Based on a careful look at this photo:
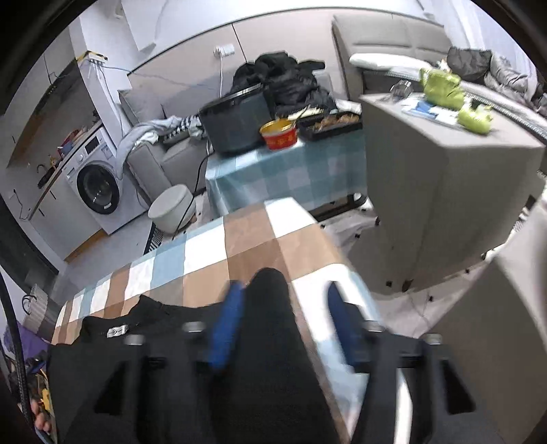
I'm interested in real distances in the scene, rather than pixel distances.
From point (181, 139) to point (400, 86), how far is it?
1538mm

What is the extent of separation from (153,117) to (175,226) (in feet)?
3.991

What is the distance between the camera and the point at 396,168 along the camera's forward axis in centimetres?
43.7

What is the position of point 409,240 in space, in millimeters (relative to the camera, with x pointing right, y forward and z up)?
(335, 474, -11)

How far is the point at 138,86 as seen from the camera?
1.277m

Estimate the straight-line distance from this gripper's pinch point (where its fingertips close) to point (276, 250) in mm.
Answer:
122

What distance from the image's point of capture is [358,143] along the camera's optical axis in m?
0.688

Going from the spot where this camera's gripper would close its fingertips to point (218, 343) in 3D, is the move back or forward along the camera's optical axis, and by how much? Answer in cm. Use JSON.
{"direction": "back", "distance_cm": 5.8}

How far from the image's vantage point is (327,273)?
0.209 m

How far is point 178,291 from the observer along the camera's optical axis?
9.86 inches

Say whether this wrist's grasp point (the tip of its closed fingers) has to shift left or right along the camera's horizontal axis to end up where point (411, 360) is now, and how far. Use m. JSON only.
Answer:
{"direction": "right", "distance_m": 0.049}

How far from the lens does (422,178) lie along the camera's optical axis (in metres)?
0.328

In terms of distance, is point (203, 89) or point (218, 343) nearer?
point (218, 343)

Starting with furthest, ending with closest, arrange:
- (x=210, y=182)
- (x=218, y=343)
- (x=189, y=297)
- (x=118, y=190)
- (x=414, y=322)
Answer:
(x=118, y=190), (x=210, y=182), (x=414, y=322), (x=189, y=297), (x=218, y=343)

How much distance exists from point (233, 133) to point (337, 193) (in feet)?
1.588

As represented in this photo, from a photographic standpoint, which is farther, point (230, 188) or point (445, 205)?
point (230, 188)

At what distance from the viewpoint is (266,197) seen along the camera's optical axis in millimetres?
767

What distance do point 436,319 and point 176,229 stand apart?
137.9 centimetres

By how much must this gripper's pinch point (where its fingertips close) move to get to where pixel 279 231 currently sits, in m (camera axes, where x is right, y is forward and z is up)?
(-0.003, 0.142, 0.044)

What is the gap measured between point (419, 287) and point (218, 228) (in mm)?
660

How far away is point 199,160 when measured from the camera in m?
1.372

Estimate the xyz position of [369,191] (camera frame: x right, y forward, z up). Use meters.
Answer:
(0.326, 0.710, 0.167)

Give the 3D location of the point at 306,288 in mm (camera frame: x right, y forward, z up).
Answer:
(26, 205, -52)

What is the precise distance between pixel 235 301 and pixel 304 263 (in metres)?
0.134

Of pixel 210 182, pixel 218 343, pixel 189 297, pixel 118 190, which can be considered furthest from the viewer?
pixel 118 190

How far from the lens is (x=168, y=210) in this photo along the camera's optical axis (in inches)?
43.09

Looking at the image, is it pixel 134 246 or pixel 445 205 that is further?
pixel 134 246
